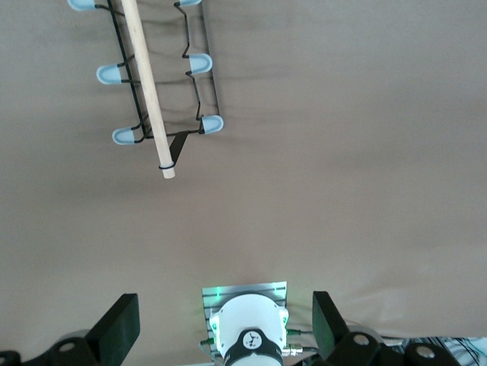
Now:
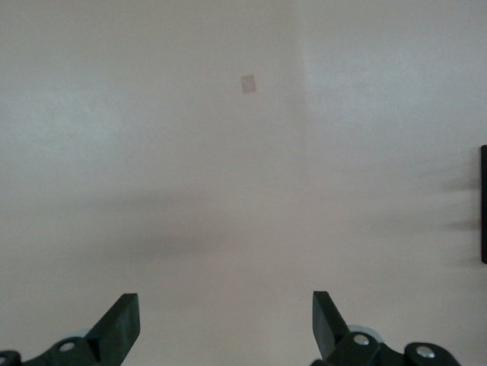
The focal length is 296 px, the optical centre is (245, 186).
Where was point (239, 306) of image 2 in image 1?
[216, 202]
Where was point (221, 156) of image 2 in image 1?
[192, 30]
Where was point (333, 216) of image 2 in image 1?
[317, 107]
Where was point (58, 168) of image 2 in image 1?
out of view
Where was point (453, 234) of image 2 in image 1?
[433, 127]
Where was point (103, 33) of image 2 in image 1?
out of view
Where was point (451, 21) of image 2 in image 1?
out of view
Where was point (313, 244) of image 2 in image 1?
[294, 137]
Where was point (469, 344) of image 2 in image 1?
[425, 229]
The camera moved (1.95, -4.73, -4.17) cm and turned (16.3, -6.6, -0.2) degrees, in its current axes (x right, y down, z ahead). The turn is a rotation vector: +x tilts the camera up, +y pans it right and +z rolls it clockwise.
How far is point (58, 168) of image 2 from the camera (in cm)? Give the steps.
Same point in image 1: out of view, so can't triangulate
Depth by eye: about 54.9 cm
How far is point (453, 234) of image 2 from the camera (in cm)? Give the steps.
Same point in image 1: (433, 127)
Lens distortion: small
Without the rotation = (433, 127) rotated by (-16.3, 6.6, 0.2) degrees = (481, 212)
Disparity in x = 481 - 453 = 28 px
Pixels from centre = 481 - 245 = 236 px
Depth = (focal length * move right - pixels from centre * move ahead) / disparity = (296 * 1.95 - 236 * (-4.17)) / 28 = (577.2 - (-984.12)) / 28 = 1561.32 / 28 = 55.8 cm
